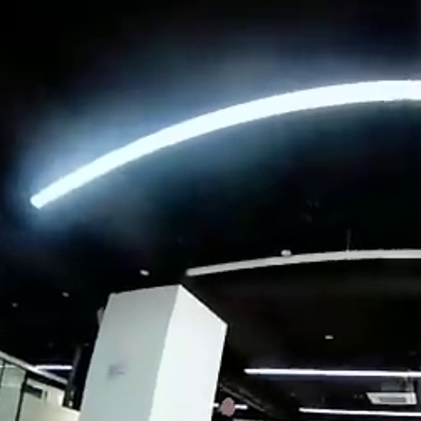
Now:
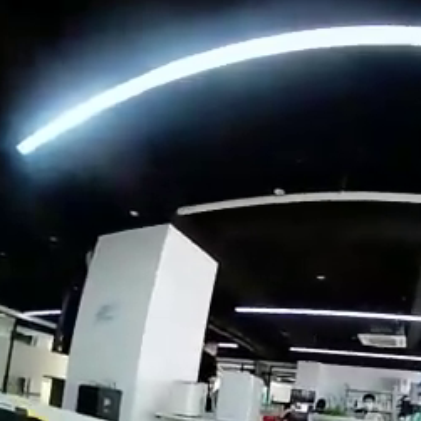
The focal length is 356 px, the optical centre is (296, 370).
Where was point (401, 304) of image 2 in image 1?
[410, 360]
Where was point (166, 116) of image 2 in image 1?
[175, 176]
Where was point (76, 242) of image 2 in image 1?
[87, 299]
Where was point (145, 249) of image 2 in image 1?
[155, 308]
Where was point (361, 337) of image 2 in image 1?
[371, 396]
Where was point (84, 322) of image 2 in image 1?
[95, 379]
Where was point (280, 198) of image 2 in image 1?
[288, 259]
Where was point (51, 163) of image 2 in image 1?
[63, 219]
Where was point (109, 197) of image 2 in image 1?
[120, 255]
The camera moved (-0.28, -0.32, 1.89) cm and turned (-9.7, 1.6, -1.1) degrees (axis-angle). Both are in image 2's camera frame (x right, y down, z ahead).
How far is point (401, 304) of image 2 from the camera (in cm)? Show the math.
Same point in image 1: (410, 360)
Lens distortion: too large to triangulate
Depth by eye ≈ 493.9 cm
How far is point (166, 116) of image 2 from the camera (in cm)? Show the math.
Same point in image 1: (175, 176)
Lens distortion: too large to triangulate
Depth by eye ≈ 208.3 cm
